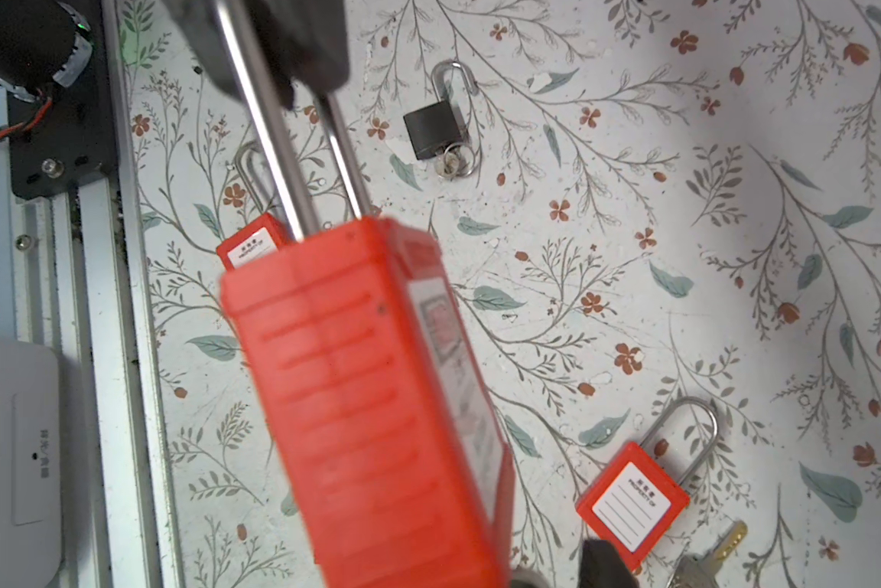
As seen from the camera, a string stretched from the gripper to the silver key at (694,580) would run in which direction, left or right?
Right
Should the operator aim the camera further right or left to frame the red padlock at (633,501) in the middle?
Right
